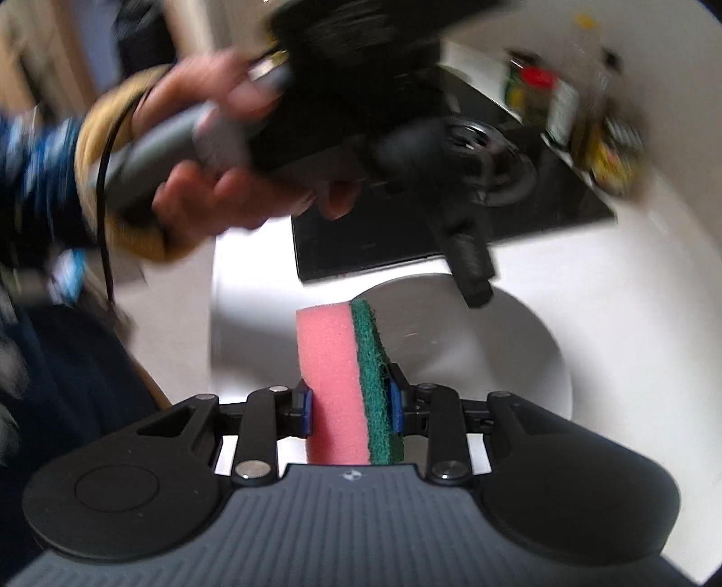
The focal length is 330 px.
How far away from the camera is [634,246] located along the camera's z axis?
0.304 meters

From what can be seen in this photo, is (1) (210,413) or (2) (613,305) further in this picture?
(2) (613,305)

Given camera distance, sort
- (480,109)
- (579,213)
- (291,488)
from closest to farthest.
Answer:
(291,488) → (579,213) → (480,109)

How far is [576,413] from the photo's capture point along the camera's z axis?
0.703ft

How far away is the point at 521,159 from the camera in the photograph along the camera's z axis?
0.394 m

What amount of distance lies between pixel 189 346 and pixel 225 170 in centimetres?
123.3

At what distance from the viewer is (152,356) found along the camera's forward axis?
1170 millimetres

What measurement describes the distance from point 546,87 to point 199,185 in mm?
540

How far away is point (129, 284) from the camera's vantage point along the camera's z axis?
1419 millimetres

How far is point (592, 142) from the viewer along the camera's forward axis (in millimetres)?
345

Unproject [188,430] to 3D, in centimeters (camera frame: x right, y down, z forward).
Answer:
(-3.7, 3.2, 6.6)

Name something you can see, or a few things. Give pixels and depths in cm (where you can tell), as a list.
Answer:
- bowl (474,352)
- sponge (345,384): 11.3 cm

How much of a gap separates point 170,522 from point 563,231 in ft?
1.349

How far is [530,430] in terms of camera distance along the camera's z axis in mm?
71

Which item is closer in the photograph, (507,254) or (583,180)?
(507,254)

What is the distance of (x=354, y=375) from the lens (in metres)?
0.114

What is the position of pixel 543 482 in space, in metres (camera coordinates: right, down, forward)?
(0.035, 0.035, 0.046)

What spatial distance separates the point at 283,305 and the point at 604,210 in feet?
1.357
